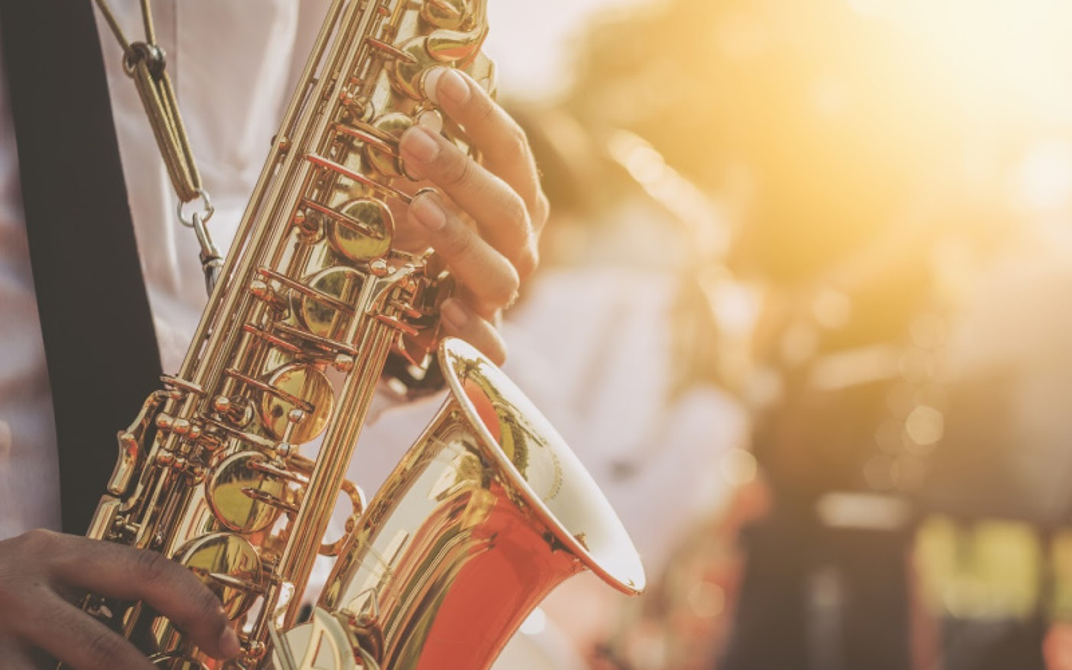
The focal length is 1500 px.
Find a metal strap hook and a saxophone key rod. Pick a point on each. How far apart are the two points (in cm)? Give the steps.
Metal strap hook: pixel (204, 240), depth: about 59.5 cm
Saxophone key rod: pixel (358, 177), depth: about 59.9 cm
Offset across the image: about 6.6 cm
Depth offset = 59.9 - 59.5 = 0.4 cm
Distance = sqrt(offset across the image^2 + depth offset^2) = sqrt(6.6^2 + 0.4^2) = 6.6 cm
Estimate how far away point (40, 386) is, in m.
0.566
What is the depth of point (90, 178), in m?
0.573
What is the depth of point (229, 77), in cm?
66.1
